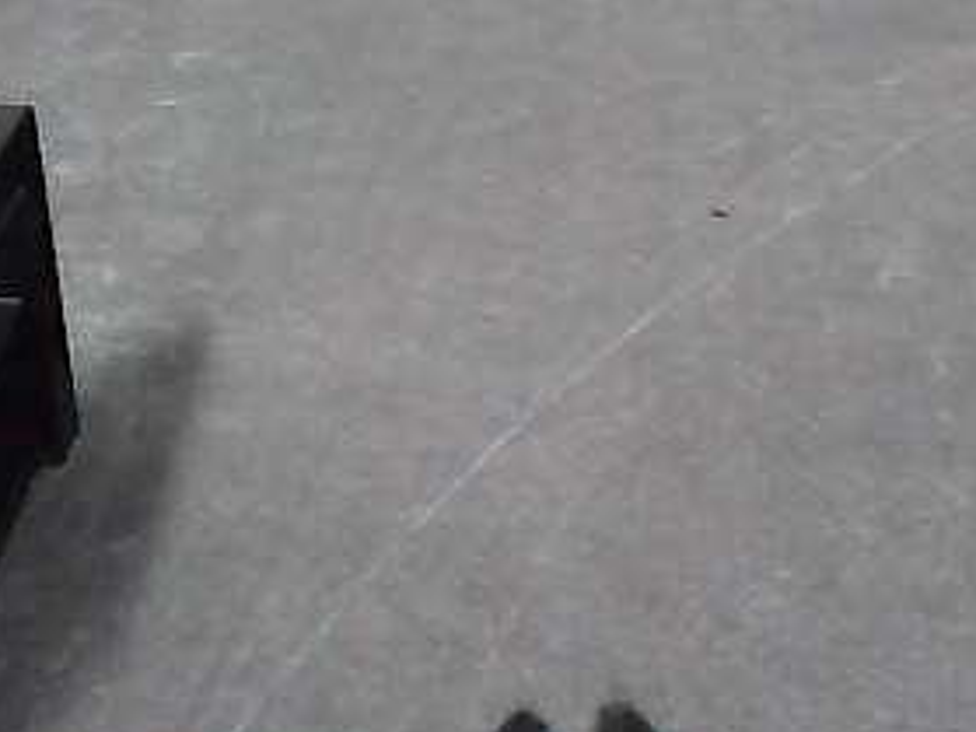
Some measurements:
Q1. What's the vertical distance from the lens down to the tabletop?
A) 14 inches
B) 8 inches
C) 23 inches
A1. B

